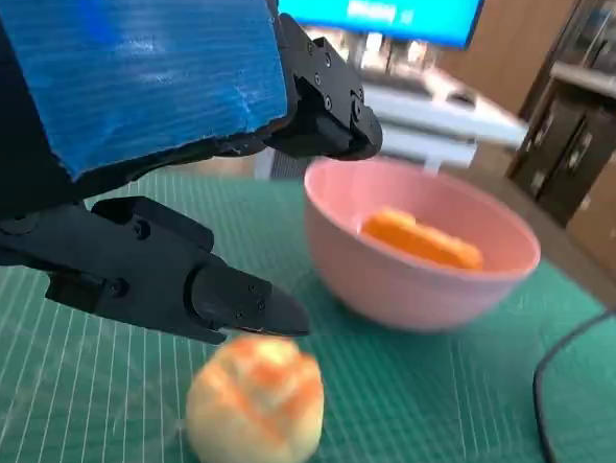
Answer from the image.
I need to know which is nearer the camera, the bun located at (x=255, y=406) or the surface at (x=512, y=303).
bun located at (x=255, y=406)

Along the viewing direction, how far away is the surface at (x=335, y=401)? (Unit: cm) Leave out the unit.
26.6

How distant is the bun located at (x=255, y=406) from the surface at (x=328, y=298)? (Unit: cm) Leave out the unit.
16.7

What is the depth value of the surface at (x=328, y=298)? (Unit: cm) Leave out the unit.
35.8

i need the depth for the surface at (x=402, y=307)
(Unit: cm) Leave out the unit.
28.5

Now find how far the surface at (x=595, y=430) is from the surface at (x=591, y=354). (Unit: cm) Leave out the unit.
10.2

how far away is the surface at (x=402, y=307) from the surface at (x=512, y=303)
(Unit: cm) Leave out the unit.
20.6

